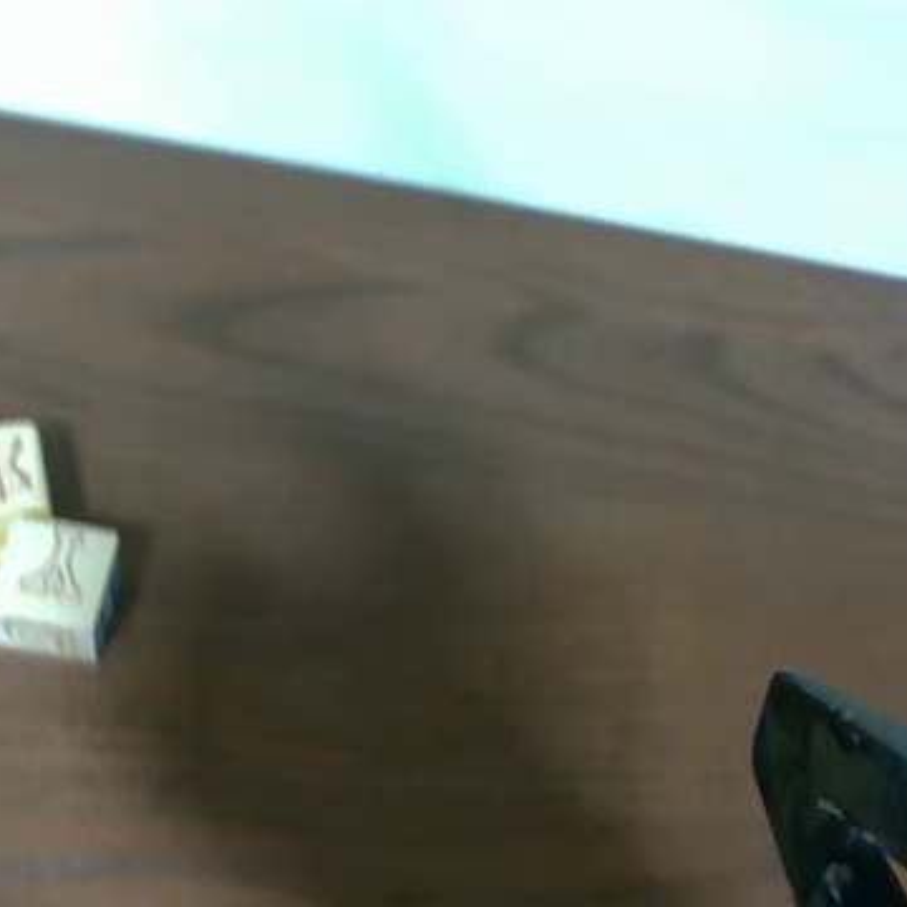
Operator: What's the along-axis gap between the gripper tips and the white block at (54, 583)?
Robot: approx. 118 mm
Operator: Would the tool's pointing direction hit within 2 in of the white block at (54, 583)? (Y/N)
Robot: N
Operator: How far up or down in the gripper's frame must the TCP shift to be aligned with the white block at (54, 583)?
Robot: down by 56 mm
